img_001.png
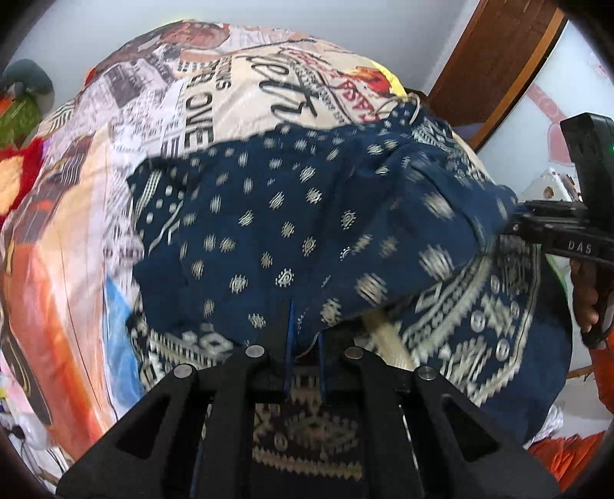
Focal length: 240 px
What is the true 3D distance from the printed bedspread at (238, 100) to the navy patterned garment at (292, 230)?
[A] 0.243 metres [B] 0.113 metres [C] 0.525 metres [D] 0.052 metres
A

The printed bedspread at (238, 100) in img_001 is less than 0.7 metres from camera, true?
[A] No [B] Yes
B

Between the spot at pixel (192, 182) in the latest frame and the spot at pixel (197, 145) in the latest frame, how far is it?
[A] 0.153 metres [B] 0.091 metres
B

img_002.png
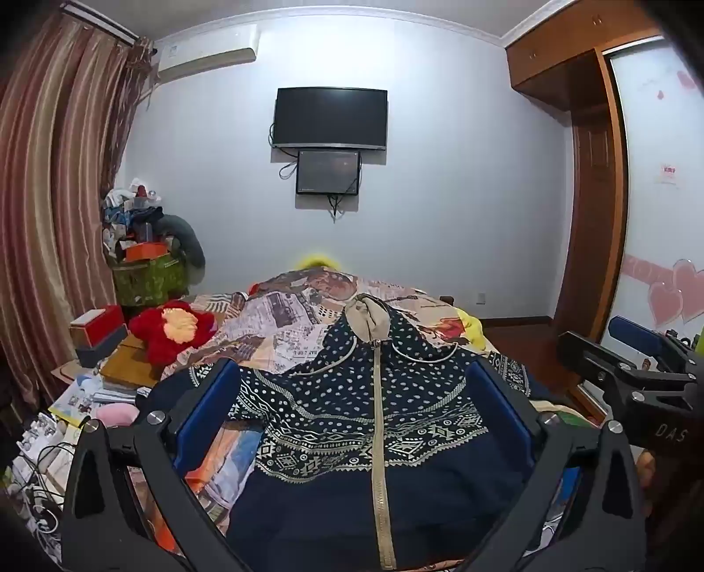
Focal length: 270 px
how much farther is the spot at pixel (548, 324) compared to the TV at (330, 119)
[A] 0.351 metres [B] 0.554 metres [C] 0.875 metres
B

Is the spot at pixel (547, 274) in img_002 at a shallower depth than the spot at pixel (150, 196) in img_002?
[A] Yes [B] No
B

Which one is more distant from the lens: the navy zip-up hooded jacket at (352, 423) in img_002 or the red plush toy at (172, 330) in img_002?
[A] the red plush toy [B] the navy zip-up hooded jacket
A

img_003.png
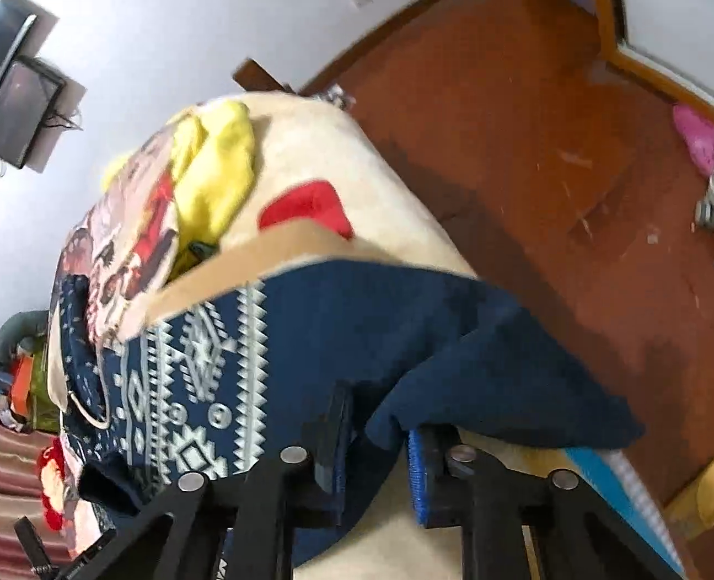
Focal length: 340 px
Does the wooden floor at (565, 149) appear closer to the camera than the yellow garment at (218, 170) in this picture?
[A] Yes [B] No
B

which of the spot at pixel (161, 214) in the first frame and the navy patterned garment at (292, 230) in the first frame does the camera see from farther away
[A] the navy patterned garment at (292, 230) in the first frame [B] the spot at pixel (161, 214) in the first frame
B

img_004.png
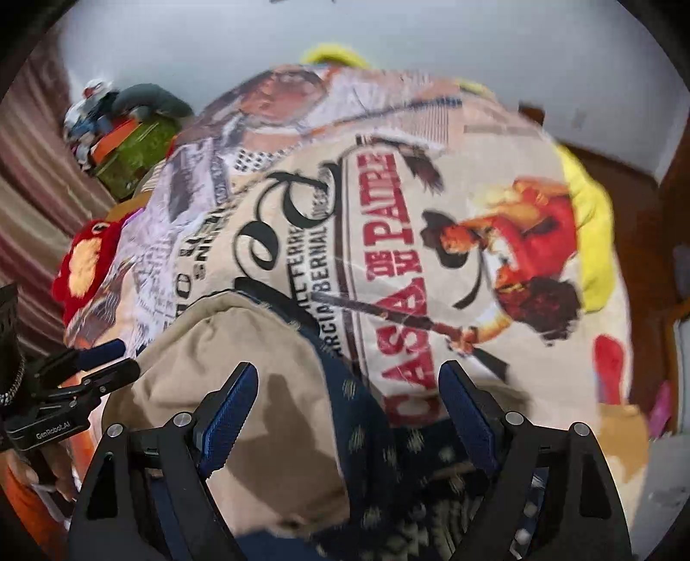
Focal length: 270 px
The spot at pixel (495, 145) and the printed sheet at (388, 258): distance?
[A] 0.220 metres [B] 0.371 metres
A

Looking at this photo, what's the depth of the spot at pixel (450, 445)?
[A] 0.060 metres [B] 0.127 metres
B

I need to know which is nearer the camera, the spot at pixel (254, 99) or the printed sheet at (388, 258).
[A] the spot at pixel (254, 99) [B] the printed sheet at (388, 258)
B

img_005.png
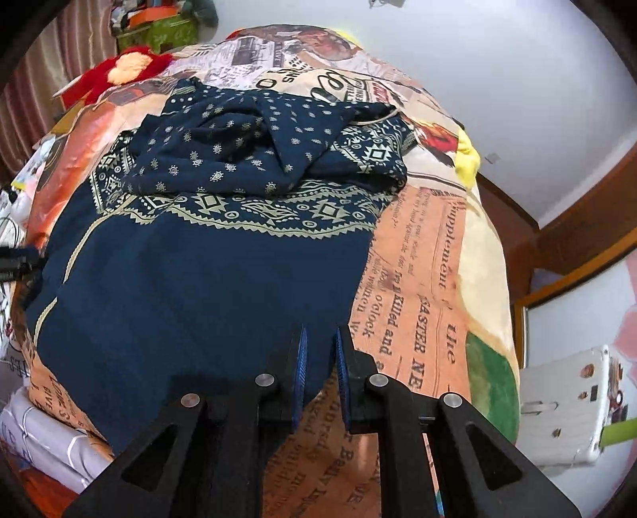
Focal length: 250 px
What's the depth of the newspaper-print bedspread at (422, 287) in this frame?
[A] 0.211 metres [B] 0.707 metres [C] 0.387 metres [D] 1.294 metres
A

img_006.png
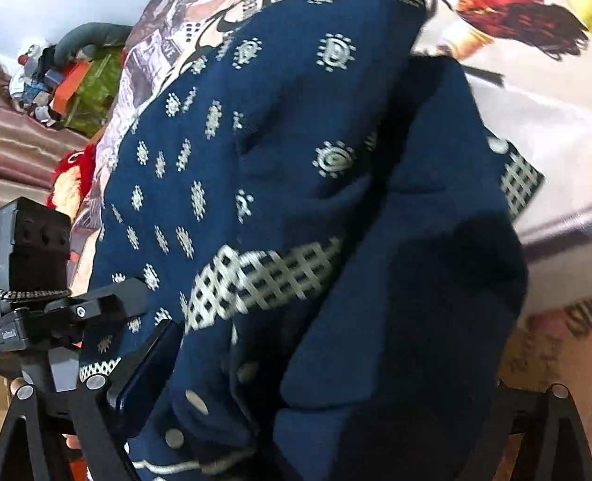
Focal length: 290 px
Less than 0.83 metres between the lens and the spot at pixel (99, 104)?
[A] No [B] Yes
A

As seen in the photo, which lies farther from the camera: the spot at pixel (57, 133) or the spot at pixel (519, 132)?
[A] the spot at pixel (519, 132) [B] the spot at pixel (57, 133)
B

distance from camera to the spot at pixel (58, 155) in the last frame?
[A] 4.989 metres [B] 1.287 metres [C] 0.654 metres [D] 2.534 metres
B

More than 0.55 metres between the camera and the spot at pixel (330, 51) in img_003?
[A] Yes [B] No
A

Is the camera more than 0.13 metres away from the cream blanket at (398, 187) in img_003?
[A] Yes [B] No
A

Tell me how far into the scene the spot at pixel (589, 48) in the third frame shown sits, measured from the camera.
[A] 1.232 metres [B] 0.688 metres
B

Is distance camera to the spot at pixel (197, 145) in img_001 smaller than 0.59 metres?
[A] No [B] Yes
B

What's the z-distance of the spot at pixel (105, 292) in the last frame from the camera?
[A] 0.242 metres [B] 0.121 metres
B

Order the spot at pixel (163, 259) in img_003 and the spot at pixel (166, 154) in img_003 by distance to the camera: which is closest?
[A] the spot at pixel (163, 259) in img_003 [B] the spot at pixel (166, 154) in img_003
A

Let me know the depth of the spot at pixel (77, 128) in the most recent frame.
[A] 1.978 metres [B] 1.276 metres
B

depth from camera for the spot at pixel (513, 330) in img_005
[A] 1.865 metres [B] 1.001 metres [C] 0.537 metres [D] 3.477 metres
B

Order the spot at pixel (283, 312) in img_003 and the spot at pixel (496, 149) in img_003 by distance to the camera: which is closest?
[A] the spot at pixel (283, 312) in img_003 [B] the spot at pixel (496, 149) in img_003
A

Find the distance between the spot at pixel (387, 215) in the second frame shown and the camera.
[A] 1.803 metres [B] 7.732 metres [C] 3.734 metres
A

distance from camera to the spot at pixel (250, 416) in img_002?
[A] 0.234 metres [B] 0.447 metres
B

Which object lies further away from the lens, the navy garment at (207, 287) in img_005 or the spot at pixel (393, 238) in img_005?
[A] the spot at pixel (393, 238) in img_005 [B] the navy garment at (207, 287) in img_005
A

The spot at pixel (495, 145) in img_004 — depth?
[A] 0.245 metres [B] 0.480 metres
A

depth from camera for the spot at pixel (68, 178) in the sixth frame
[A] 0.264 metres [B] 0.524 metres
B

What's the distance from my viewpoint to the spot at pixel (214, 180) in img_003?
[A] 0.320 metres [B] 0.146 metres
A

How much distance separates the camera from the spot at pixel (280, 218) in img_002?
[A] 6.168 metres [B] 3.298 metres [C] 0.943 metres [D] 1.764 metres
D

